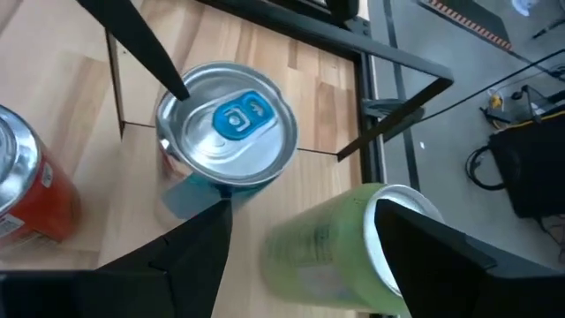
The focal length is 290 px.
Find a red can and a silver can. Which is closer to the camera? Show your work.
Red can: at (40, 201), depth ≈ 14.3 cm
Silver can: at (228, 131), depth ≈ 10.7 cm
Compare the depths: 10.7 < 14.3
Answer: silver can
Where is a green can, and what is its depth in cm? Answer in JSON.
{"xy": [324, 266], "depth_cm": 14.5}
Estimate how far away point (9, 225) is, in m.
0.133
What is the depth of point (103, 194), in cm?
23.5
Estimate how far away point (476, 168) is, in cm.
188.5
